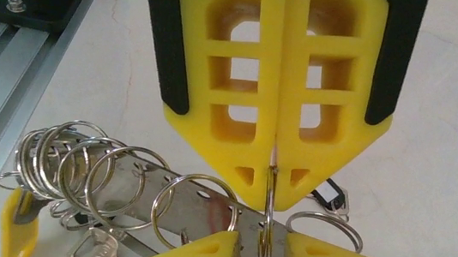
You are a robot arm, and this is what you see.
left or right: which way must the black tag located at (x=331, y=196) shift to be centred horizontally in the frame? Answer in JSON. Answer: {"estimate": "left"}
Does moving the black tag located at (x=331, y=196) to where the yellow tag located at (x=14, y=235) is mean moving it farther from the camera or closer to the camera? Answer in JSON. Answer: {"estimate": "closer"}
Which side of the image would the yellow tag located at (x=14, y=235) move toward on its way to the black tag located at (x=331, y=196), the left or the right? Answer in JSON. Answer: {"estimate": "right"}
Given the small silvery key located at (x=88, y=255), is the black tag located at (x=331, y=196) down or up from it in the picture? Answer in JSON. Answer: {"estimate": "up"}
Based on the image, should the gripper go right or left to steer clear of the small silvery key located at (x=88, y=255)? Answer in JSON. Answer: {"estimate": "right"}
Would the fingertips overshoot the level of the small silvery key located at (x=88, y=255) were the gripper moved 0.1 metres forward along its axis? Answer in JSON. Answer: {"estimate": true}
